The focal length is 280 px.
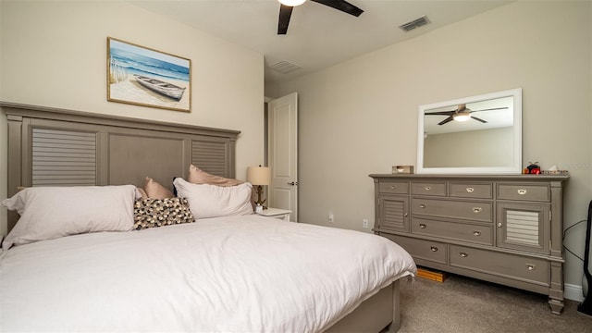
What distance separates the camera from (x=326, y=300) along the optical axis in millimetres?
1190

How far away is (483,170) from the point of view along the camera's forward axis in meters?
2.69

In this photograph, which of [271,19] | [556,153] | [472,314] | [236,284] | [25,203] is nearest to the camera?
[236,284]

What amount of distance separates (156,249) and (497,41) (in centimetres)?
342

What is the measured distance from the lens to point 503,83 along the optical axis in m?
2.71

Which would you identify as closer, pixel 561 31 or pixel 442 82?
pixel 561 31

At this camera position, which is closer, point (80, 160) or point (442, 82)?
point (80, 160)

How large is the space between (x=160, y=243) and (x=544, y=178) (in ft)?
8.96

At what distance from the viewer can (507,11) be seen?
2682 millimetres

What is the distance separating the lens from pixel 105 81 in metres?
2.51

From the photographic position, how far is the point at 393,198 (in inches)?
119

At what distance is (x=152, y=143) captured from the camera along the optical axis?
8.93 feet

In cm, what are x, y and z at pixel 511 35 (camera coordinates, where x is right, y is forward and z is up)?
(207, 267, 125)

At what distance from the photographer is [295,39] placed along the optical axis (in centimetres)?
335

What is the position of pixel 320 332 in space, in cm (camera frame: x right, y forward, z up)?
(10, 117, -70)

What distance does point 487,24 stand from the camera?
2803 mm

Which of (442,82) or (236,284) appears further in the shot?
(442,82)

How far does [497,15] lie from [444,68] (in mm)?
631

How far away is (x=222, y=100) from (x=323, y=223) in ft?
7.54

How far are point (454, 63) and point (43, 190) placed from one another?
3768mm

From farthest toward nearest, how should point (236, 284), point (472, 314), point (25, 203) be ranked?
point (472, 314) > point (25, 203) > point (236, 284)

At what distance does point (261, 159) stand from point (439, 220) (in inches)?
86.9

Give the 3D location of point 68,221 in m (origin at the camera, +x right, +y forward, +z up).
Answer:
(-1.37, 1.69, -0.33)
